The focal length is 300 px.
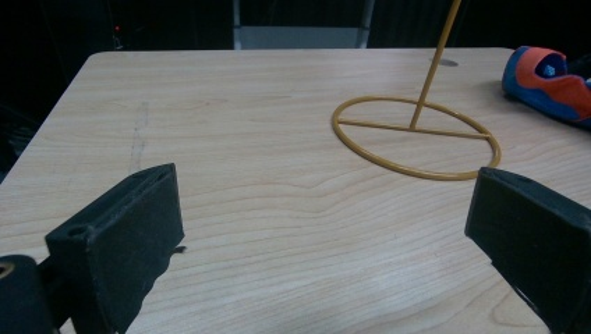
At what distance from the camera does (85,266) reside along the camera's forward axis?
55 mm

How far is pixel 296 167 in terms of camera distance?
240 mm

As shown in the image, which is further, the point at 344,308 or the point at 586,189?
the point at 586,189

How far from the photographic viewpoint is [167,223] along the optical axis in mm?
82

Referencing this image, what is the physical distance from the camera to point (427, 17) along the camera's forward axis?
232.8 centimetres

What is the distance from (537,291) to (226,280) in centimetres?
12.9

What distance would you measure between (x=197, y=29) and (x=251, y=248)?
5.171 ft

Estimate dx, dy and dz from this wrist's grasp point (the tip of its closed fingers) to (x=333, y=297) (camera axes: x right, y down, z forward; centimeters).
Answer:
(1.0, 5.8, 3.8)

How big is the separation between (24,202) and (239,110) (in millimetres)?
187

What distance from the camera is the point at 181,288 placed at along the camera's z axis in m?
0.150

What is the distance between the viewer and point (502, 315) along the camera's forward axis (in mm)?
149

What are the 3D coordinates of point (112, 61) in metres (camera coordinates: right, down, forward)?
(-0.250, -0.144, 0.410)

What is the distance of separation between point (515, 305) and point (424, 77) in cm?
37.0

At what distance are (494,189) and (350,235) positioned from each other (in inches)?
4.38

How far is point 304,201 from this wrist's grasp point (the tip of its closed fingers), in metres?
0.097

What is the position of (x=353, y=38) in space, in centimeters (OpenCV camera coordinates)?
(35.1, -78.7, 183.4)

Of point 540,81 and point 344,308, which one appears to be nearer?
point 344,308

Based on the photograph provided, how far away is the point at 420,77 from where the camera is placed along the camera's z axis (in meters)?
0.449

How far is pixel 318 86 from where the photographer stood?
1.272 ft

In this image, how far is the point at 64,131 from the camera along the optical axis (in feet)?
0.853

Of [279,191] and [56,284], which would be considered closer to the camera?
[56,284]

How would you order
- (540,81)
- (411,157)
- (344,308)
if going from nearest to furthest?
(344,308) < (411,157) < (540,81)

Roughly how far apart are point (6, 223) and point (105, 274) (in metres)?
0.176

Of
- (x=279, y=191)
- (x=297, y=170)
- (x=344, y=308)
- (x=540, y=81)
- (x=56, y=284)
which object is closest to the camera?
(x=56, y=284)

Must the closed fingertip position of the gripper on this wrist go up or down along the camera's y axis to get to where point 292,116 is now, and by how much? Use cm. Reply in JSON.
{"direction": "up", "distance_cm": 6.1}

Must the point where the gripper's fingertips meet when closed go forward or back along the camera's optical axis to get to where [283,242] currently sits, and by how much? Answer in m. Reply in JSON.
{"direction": "forward", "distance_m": 0.064}

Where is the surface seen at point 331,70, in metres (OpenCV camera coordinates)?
(0.052, -0.143, 0.444)
